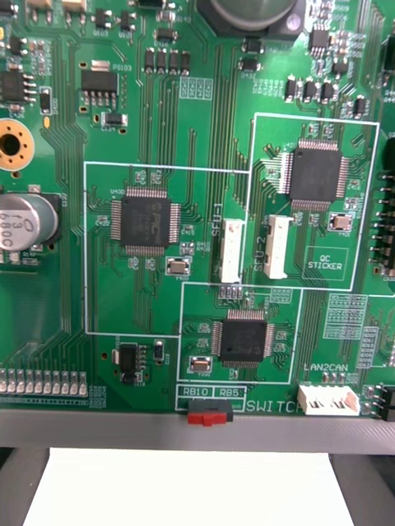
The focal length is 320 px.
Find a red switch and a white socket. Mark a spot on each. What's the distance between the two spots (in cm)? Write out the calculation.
Red switch: at (210, 417), depth ≈ 7.0 cm
White socket: at (328, 400), depth ≈ 7.4 cm
Difference in the image plane ≈ 2.8 cm
Depth difference = 7.4 - 7.0 = 0.4 cm
Distance = √(difference in the image plane² + depth difference²) = √(2.8² + 0.4²) = 2.8 cm
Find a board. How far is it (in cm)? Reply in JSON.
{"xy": [132, 165], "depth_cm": 6.3}
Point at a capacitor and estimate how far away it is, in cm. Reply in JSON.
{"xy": [28, 218], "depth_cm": 5.5}
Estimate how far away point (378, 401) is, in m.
0.08
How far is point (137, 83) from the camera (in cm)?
6.0
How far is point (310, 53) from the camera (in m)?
0.06
